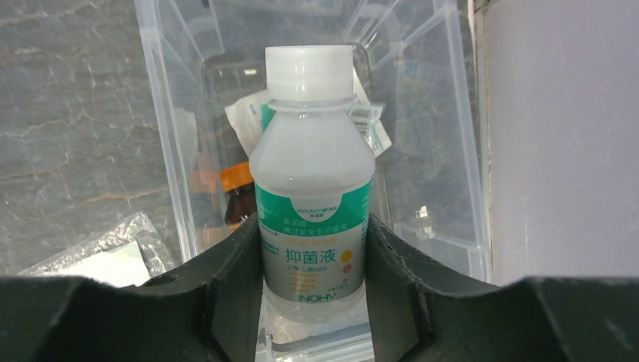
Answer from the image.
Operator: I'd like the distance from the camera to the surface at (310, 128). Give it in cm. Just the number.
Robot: 10.3
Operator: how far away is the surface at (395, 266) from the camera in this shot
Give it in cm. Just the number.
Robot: 8.5
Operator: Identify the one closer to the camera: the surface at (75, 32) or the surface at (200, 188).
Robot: surface at (200, 188)
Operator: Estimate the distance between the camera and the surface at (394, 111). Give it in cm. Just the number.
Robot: 30.3
